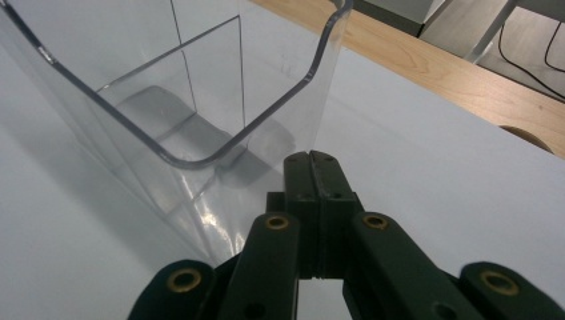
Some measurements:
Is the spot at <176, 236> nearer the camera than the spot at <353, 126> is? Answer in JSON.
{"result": true}
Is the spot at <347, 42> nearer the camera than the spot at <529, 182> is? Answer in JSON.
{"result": false}
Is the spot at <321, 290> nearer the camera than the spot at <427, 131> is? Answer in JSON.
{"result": true}
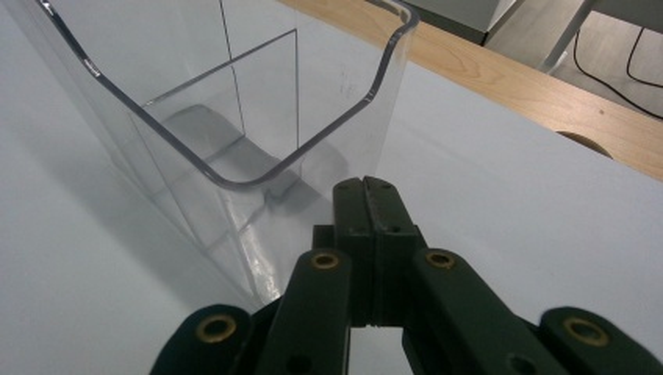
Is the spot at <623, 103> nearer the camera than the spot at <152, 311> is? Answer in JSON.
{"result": false}
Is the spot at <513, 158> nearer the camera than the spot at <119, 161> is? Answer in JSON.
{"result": false}
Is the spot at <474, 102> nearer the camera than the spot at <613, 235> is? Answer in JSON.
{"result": false}
